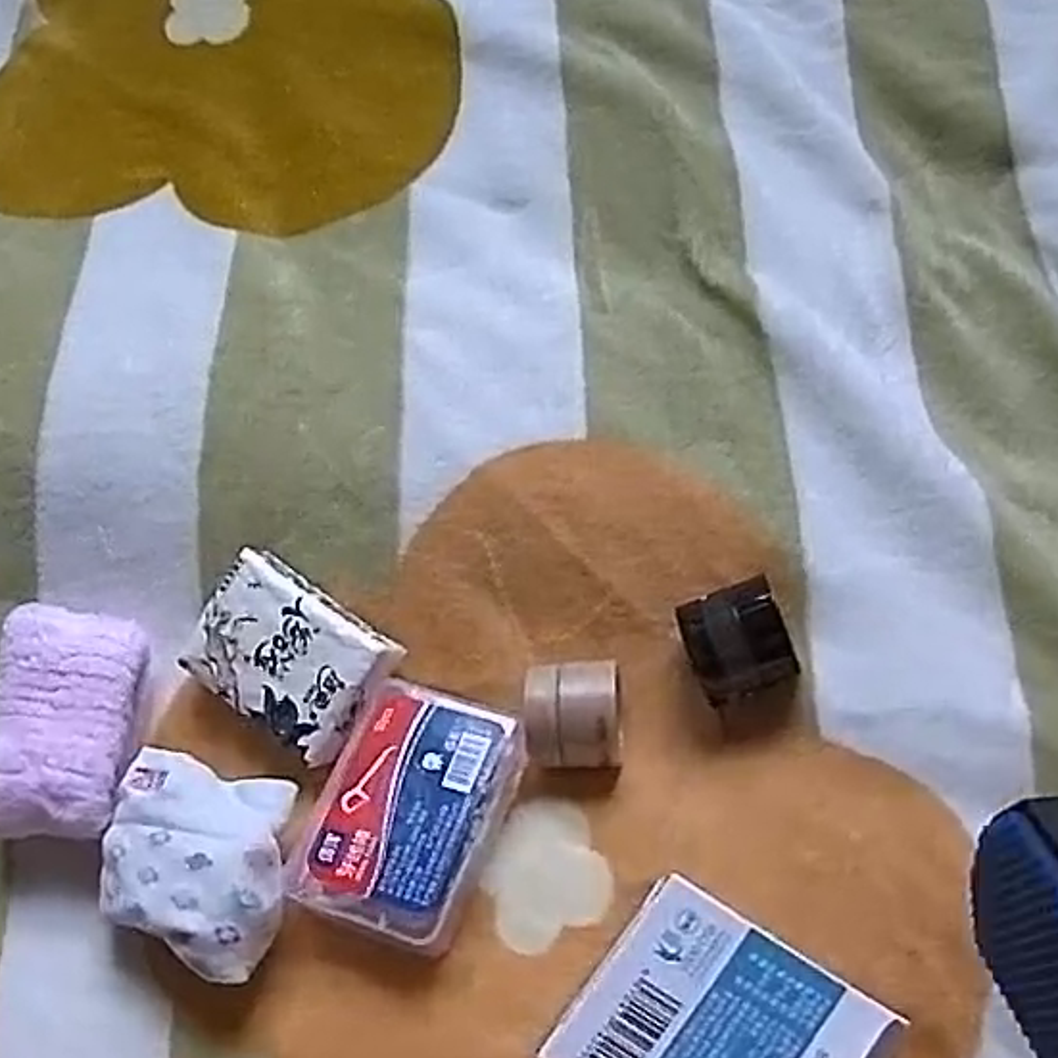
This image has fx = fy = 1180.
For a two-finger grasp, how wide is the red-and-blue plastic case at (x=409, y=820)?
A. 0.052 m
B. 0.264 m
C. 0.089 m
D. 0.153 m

A. 0.052 m

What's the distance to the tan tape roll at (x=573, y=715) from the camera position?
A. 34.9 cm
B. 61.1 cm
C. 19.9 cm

A. 34.9 cm

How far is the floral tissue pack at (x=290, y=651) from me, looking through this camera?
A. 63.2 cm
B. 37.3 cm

B. 37.3 cm

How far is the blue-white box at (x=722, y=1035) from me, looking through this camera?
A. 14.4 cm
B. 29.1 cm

B. 29.1 cm

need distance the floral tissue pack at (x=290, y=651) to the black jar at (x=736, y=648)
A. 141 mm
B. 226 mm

A. 141 mm

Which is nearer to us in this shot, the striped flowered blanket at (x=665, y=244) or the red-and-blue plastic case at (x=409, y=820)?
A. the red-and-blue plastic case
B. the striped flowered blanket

A. the red-and-blue plastic case

